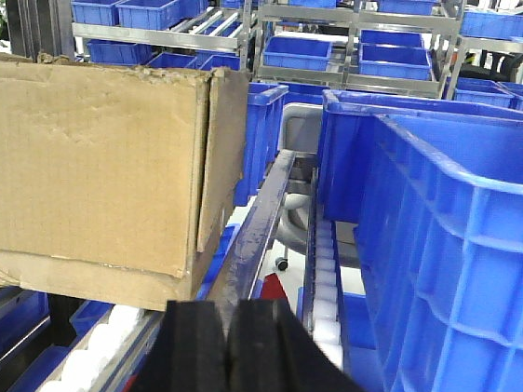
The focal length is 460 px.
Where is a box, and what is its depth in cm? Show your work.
Pixel: (83, 182)
Edges: (72, 295), (88, 65)
Apparent span = sqrt((88 - 72)^2 + (295 - 65)^2) = 231 px
Actual span ≈ 19.4 cm
Distance from the camera = focal length * actual span / apparent span = 460 * 19.4 / 231 = 38.6 cm
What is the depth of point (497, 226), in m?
0.218
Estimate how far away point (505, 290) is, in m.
0.224
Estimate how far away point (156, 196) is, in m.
0.356
